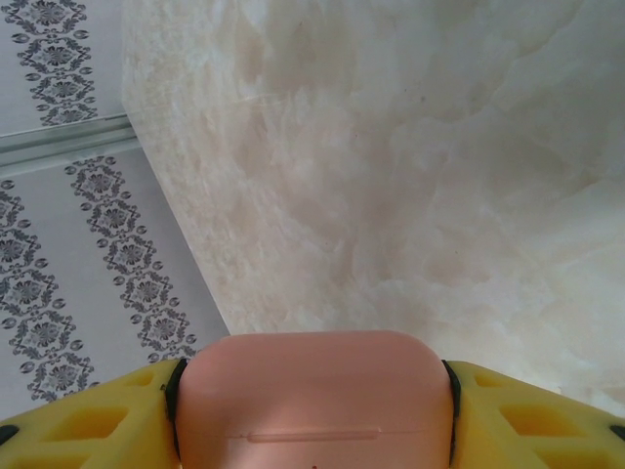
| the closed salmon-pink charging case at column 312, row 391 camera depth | 7.4 cm |
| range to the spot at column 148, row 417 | 6.9 cm |
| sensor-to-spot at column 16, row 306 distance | 48.4 cm |
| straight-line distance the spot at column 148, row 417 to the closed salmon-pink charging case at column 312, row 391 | 3.0 cm |
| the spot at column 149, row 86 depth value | 42.5 cm |
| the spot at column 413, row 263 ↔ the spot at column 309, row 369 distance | 12.5 cm |
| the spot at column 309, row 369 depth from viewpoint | 7.6 cm |
